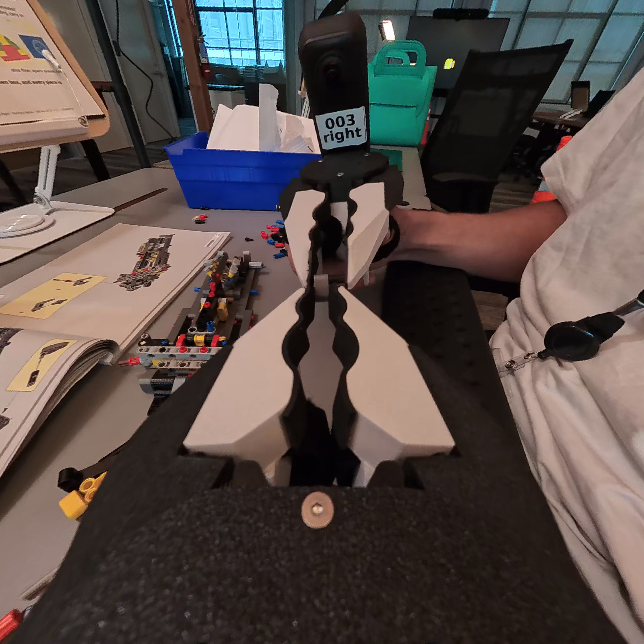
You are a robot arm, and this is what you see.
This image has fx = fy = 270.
estimated 3D distance, the surface at (98, 544) to the surface at (95, 52) (millimeters):
5788
depth reading for the surface at (95, 52) (millimeters):
3539
the surface at (558, 221) camera range (millimeters):
296
